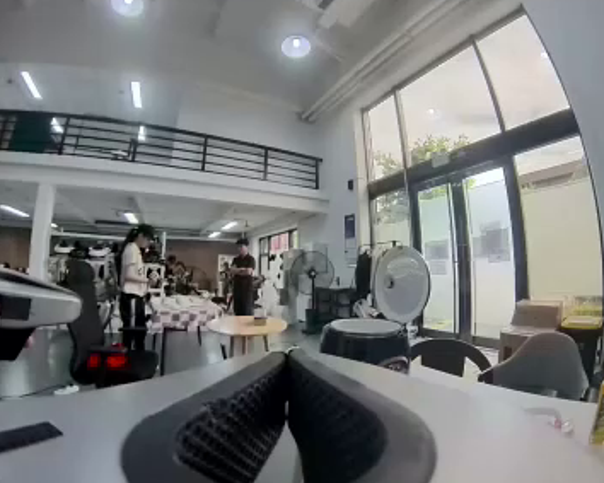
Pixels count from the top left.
Checking the surface at [321, 161] against the rice cooker @ [364, 340], the one with less depth is the rice cooker @ [364, 340].
Checking the surface at [277, 84] against the surface at [338, 7], the one with less depth is the surface at [338, 7].
Checking the surface at [347, 149] against the surface at [473, 65], the one with less depth is the surface at [473, 65].
Checking the surface at [321, 89] against the surface at [178, 169], the one with less depth is the surface at [178, 169].
distance from the surface at [178, 169] to the rice cooker @ [364, 340] is roughly 5.2m
